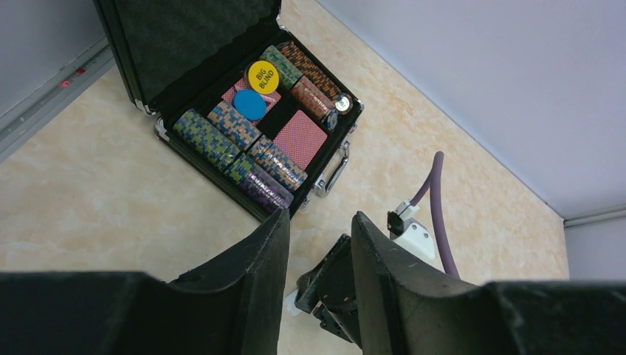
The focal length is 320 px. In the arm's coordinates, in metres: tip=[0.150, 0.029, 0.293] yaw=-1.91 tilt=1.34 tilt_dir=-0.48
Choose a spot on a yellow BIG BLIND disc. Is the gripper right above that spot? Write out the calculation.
Yellow BIG BLIND disc: pixel (263, 76)
Going straight down, the gripper lands at: (191, 281)
Gap right in the image ≈ 0.048 m
Gap up in the image ≈ 0.299 m
Image right, in the arm's axes = (cos(yaw), sin(yaw)) = (cos(-1.91), sin(-1.91)) = (-0.333, -0.943)
Image up, in the arm's axes = (-sin(yaw), cos(yaw)) = (0.943, -0.333)
Move = gap right × image right + gap up × image up = 0.048 × (-0.333, -0.943) + 0.299 × (0.943, -0.333) = (0.266, -0.145) m
Goal = tip + move = (0.150, 0.029) + (0.266, -0.145) = (0.416, -0.116) m
Distance to move = √(0.266² + (-0.145)²) = 0.303 m
Lined up (within 0.02 m)? 0.303 ≥ 0.02, so no
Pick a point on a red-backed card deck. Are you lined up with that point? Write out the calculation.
Red-backed card deck: pixel (300, 140)
Going straight down, the gripper lands at: (191, 281)
Gap right in the image ≈ 0.124 m
Gap up in the image ≈ 0.218 m
Image right, in the arm's axes = (cos(yaw), sin(yaw)) = (cos(-1.91), sin(-1.91)) = (-0.333, -0.943)
Image up, in the arm's axes = (-sin(yaw), cos(yaw)) = (0.943, -0.333)
Move = gap right × image right + gap up × image up = 0.124 × (-0.333, -0.943) + 0.218 × (0.943, -0.333) = (0.164, -0.190) m
Goal = tip + move = (0.150, 0.029) + (0.164, -0.190) = (0.314, -0.161) m
Distance to move = √(0.164² + (-0.190)²) = 0.251 m
Lined up (within 0.02 m)? 0.251 ≥ 0.02, so no
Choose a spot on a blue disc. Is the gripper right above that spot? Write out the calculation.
Blue disc: pixel (249, 103)
Going straight down, the gripper lands at: (191, 281)
Gap right in the image ≈ 0.036 m
Gap up in the image ≈ 0.250 m
Image right, in the arm's axes = (cos(yaw), sin(yaw)) = (cos(-1.91), sin(-1.91)) = (-0.333, -0.943)
Image up, in the arm's axes = (-sin(yaw), cos(yaw)) = (0.943, -0.333)
Move = gap right × image right + gap up × image up = 0.036 × (-0.333, -0.943) + 0.250 × (0.943, -0.333) = (0.224, -0.117) m
Goal = tip + move = (0.150, 0.029) + (0.224, -0.117) = (0.374, -0.088) m
Distance to move = √(0.224² + (-0.117)²) = 0.253 m
Lined up (within 0.02 m)? 0.253 ≥ 0.02, so no
